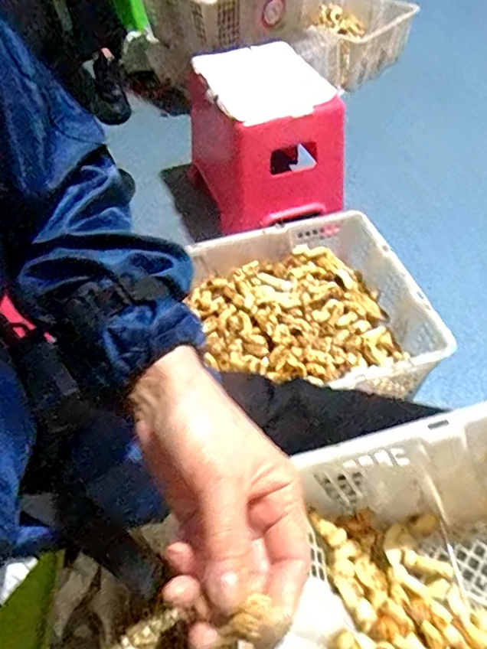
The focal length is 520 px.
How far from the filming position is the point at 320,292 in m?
0.899

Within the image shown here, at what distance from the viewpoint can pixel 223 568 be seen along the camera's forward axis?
22.8cm

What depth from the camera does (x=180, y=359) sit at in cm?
28.8

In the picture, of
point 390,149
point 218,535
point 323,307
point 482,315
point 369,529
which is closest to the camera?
point 218,535

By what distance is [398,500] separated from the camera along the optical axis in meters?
0.507

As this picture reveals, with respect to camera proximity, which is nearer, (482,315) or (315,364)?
(315,364)

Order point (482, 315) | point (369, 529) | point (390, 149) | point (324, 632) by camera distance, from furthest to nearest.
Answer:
point (390, 149) → point (482, 315) → point (369, 529) → point (324, 632)

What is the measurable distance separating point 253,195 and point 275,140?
11.7cm

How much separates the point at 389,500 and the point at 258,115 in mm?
702

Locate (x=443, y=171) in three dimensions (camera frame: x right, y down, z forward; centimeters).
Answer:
(55.0, -41.9, 142.0)

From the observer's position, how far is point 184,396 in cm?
26.9

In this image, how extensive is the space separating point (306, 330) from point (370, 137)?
0.965 m

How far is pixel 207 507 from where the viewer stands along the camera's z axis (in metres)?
0.238

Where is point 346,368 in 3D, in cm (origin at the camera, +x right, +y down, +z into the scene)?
(16.6, 7.1, 83.2)

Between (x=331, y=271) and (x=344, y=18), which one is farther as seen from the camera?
(x=344, y=18)

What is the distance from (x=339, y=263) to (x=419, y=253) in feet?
0.973

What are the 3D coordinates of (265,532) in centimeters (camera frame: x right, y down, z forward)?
(1.1, 10.6, 26.4)

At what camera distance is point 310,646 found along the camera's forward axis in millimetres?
404

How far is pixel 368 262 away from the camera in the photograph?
0.911m

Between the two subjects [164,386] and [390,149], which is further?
[390,149]

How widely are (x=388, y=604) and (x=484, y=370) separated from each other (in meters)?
0.546

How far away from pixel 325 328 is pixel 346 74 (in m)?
0.959

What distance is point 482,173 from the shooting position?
1.382 meters
